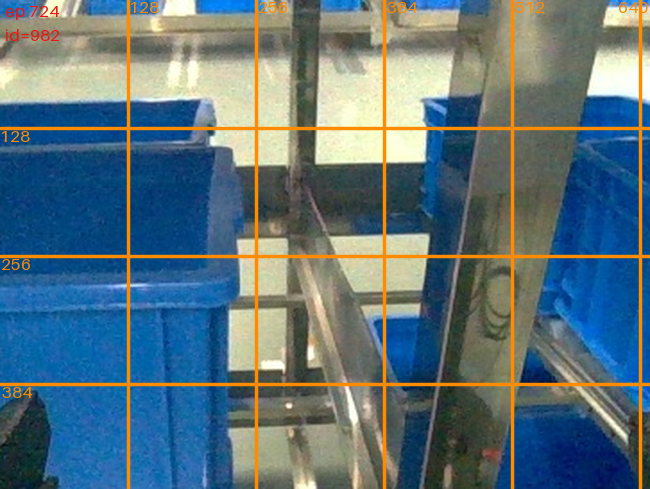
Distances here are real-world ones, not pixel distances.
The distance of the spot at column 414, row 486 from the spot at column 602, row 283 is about 12.5 in.
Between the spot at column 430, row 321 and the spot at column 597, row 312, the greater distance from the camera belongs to the spot at column 597, row 312.
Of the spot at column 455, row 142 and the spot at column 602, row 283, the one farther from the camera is the spot at column 602, row 283.
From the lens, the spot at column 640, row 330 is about 22.2 in away.
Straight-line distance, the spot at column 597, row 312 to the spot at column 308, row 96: 20.7 in.
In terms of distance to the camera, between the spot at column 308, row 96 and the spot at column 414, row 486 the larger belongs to the spot at column 308, row 96.
